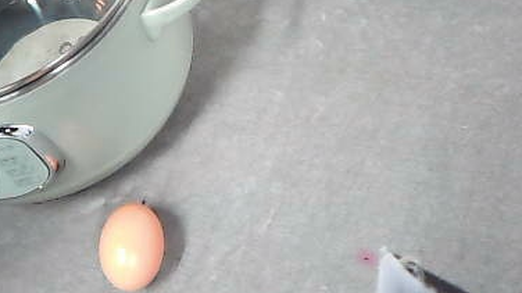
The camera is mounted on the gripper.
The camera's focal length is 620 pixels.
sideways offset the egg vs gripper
3.1 centimeters to the left
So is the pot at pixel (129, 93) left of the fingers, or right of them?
left
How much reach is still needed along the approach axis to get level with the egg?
about 23.3 centimeters
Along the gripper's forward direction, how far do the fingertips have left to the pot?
about 27.2 centimeters
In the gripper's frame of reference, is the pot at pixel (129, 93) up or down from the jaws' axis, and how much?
4.1 centimeters down
